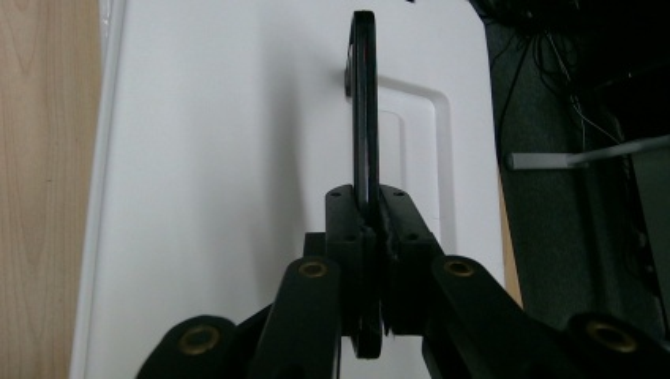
Operator: Judging from the image, how far is the spot at pixel column 604, row 288 from the spot at pixel column 184, row 332 (m)? Number only.
Robot: 1.96
Operator: whether the spot at pixel column 528, row 60 is farther from the viewer than the spot at pixel column 184, row 332
Robot: Yes
Operator: Along the viewing direction, how far away is the spot at pixel column 522, row 51 (m)? Number only.
Robot: 1.48
Operator: Which is the far one, the spot at pixel column 598, row 86 or the spot at pixel column 476, row 315?
Robot: spot at pixel column 598, row 86
